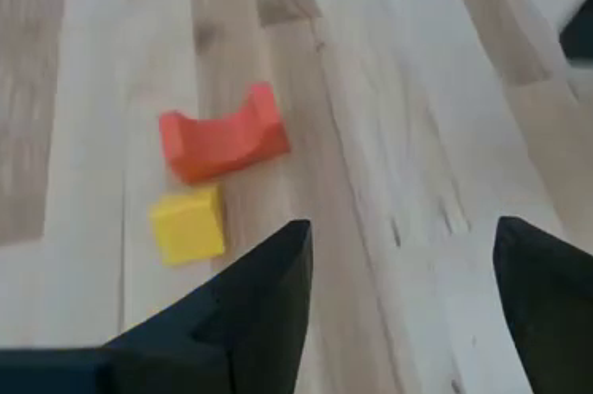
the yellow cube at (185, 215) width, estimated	0.034m
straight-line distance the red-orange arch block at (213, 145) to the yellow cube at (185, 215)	0.041m
